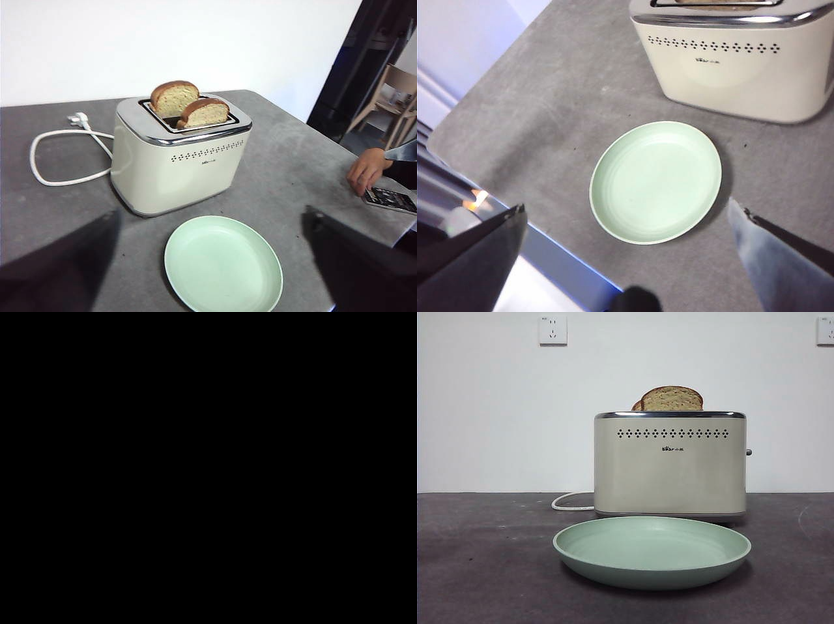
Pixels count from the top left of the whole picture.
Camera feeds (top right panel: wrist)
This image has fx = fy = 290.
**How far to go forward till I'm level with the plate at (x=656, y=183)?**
About 11.0 in

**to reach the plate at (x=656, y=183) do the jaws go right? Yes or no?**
Yes

